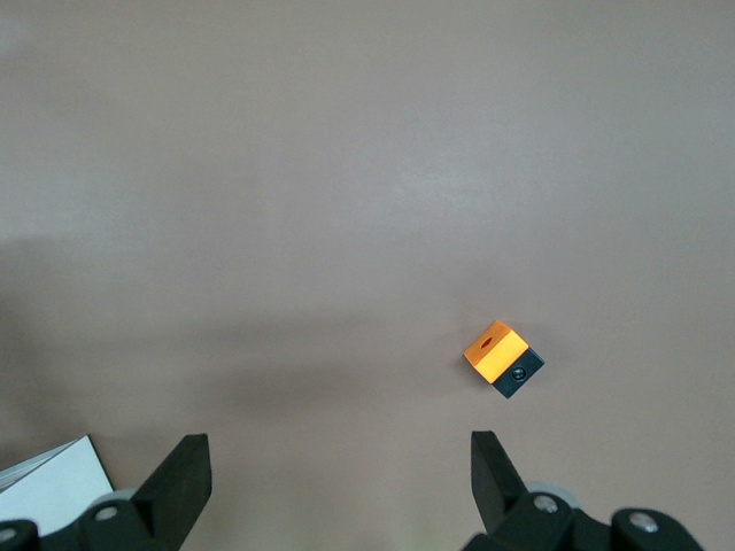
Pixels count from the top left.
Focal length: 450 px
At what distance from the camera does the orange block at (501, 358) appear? 59 cm.
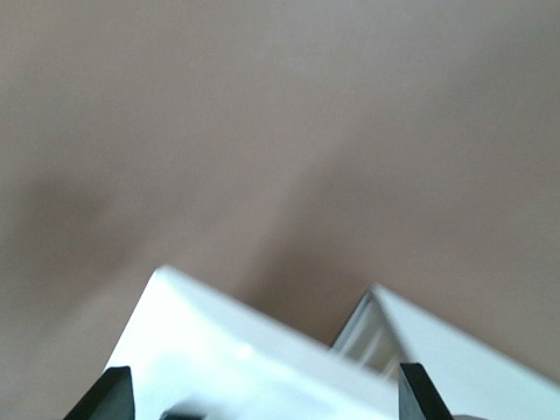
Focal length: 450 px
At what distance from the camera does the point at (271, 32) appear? 48 cm.
